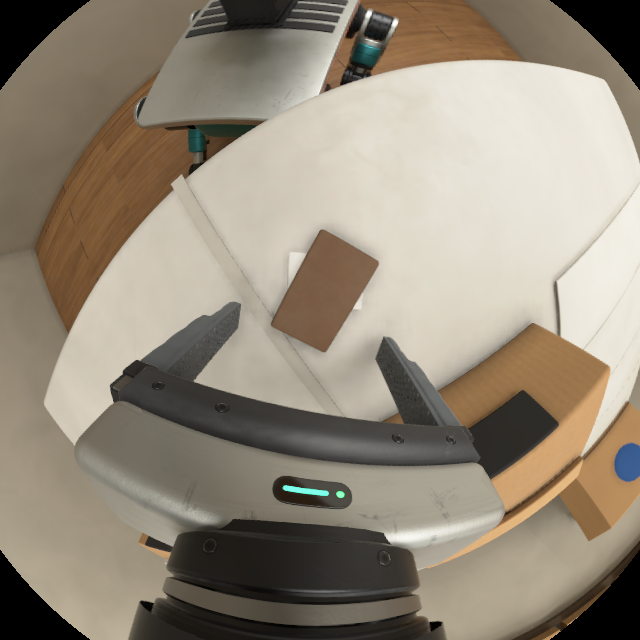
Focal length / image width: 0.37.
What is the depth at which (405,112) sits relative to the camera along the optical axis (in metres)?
0.159

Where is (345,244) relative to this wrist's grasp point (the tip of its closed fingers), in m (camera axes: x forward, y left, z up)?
(-0.014, -0.030, 0.075)

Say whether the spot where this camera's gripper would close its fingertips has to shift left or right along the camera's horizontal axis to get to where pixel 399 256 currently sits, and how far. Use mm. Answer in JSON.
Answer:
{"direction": "right", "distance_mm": 82}

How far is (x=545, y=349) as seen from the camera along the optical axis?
7.17 inches

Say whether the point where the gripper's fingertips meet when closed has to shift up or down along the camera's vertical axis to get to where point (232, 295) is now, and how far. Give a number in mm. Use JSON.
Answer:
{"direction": "up", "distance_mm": 35}

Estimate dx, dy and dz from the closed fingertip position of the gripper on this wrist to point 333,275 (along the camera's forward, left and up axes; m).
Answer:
(-0.006, -0.020, 0.049)

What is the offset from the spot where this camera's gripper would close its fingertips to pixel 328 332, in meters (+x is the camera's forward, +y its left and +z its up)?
(0.011, -0.016, -0.001)

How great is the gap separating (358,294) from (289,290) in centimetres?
6.1

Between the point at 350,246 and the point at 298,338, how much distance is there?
0.314 feet

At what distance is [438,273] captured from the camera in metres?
0.212

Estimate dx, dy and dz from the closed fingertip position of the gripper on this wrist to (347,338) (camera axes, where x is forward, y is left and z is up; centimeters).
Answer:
(2.5, -3.6, -0.7)

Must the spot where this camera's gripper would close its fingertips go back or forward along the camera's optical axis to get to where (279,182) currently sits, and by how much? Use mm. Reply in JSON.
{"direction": "back", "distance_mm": 23}

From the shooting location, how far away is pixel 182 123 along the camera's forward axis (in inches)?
10.46

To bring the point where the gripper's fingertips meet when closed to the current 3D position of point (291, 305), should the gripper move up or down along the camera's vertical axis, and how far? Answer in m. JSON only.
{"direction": "up", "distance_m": 0.024}

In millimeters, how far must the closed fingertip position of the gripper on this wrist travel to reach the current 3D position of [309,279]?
46

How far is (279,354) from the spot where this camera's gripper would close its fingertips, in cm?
5.1

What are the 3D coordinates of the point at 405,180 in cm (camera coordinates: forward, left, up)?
(18.4, -7.9, 12.9)

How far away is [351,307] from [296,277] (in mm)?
56

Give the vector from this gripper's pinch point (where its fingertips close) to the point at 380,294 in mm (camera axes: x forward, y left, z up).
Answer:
(11, -66, 35)

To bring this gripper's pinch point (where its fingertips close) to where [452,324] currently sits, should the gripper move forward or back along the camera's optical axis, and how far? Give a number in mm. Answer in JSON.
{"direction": "forward", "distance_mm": 21}
